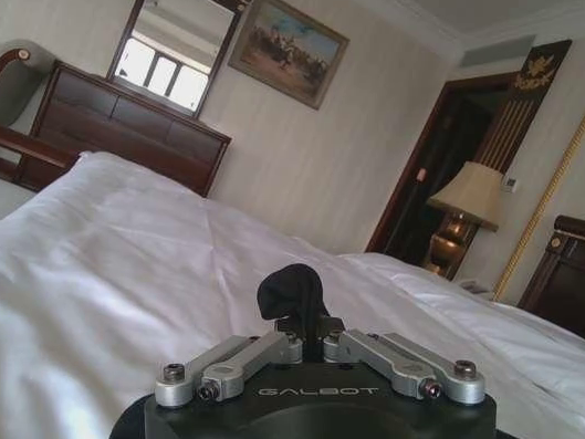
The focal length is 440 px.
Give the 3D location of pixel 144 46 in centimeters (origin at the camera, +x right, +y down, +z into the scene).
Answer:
(-105.8, -123.2, 309.6)

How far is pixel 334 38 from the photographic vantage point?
11.458 ft

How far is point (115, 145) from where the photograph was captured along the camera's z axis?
9.112 ft

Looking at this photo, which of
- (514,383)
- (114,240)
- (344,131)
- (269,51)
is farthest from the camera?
(344,131)

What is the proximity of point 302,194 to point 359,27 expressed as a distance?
142.3 cm

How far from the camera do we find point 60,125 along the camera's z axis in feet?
8.720

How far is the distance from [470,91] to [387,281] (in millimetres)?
2569

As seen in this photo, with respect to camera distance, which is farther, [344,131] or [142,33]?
[344,131]

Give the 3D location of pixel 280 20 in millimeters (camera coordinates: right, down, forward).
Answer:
(-93, -1522, 3348)

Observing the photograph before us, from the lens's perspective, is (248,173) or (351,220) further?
(351,220)

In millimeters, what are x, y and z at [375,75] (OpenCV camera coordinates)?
(690, -1196, 3661)

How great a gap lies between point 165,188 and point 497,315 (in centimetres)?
100.4

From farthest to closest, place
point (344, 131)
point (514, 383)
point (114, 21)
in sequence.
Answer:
point (344, 131), point (114, 21), point (514, 383)

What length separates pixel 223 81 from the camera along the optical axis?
3342 millimetres

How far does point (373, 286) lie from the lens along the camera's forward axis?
3.667 feet

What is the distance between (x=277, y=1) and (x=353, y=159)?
138.3cm

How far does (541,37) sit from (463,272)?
5.487 ft

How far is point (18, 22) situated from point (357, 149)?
2.661 meters

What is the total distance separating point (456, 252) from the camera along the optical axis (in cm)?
260.9

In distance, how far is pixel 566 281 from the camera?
82.87 inches

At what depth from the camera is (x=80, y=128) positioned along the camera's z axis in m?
2.694

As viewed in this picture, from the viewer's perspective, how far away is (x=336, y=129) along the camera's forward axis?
3.672 metres

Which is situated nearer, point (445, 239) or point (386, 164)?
point (445, 239)
